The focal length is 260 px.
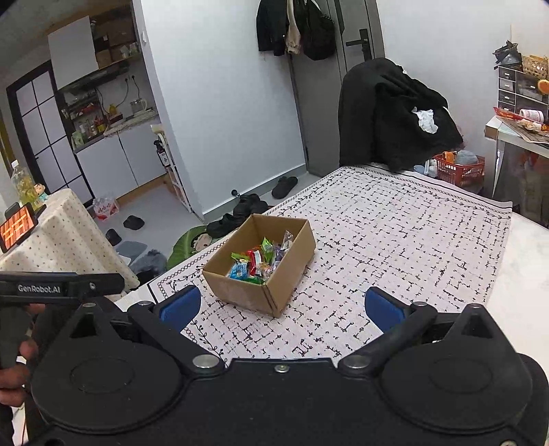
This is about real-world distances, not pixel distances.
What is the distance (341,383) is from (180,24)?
166.5 centimetres

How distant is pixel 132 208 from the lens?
2.16 meters

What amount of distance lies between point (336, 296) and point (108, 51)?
2.90 metres

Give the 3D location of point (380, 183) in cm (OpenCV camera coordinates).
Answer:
(31.0, -13.5, 76.9)

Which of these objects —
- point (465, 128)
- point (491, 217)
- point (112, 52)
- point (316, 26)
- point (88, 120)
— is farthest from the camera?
point (88, 120)

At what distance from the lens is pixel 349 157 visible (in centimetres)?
88.6

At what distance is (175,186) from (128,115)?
4.422 ft

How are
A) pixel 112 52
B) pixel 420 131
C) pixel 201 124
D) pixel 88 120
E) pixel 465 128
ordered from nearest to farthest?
1. pixel 420 131
2. pixel 465 128
3. pixel 201 124
4. pixel 112 52
5. pixel 88 120

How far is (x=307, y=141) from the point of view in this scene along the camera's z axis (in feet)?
6.19

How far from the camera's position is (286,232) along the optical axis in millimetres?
572

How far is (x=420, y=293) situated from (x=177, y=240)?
1.50 metres

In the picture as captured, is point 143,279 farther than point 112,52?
No

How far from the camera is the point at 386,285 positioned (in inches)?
17.93

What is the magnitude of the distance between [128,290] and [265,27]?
5.369 feet

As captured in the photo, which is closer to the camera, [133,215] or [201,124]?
[201,124]

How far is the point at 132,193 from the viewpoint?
2.34m

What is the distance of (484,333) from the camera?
0.06 metres

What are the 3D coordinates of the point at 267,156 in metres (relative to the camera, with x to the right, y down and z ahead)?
(-0.107, -0.494, 1.779)

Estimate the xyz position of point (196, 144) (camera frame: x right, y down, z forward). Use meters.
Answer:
(-0.524, -0.495, 1.444)

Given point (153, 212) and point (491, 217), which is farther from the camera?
point (153, 212)

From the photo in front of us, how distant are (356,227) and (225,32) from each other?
1.44 meters

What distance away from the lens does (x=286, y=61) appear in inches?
60.96

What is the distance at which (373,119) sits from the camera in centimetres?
76.2
